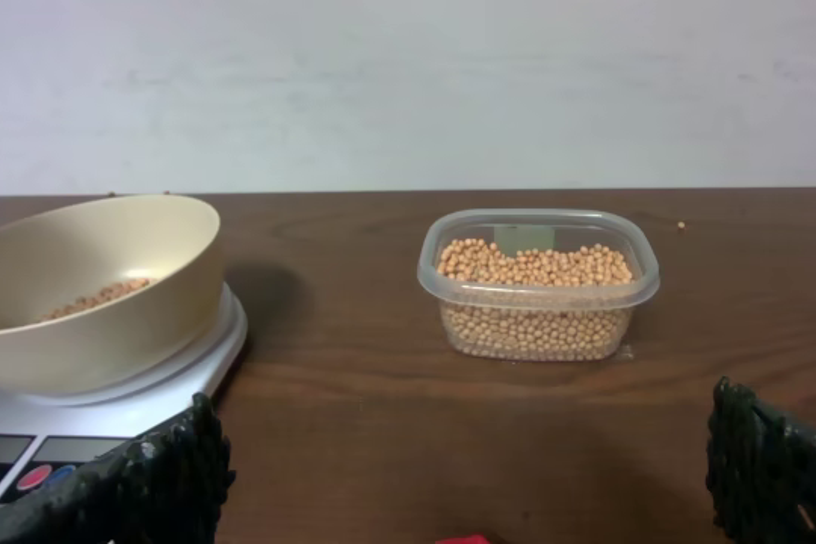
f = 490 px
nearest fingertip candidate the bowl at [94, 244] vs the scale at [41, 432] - The scale.
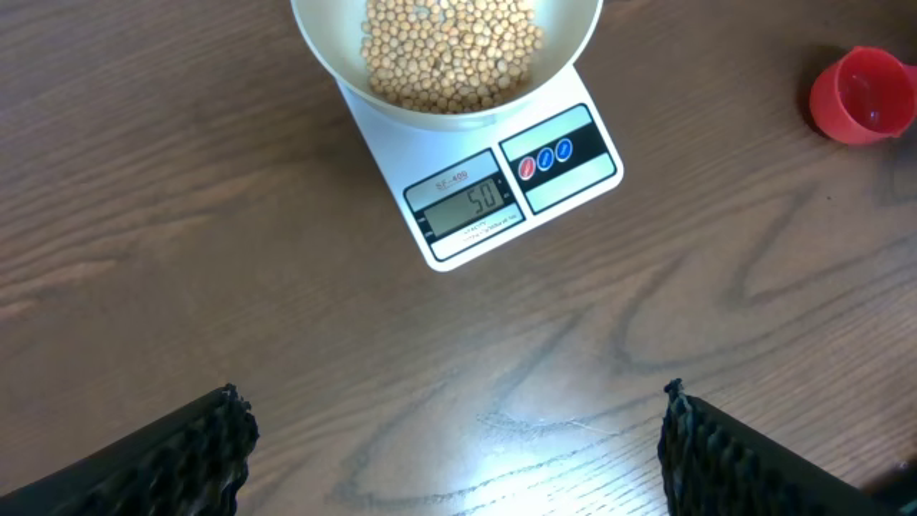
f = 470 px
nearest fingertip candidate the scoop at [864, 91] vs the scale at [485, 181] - The scale.
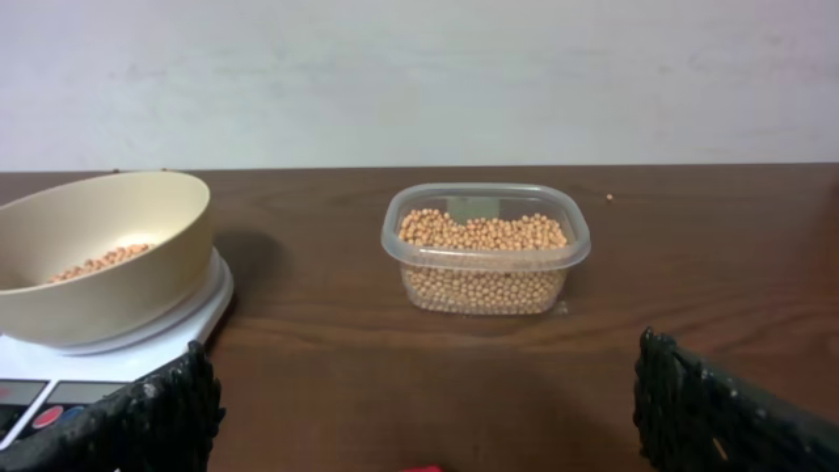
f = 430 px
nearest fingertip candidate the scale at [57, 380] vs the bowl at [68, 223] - The scale.
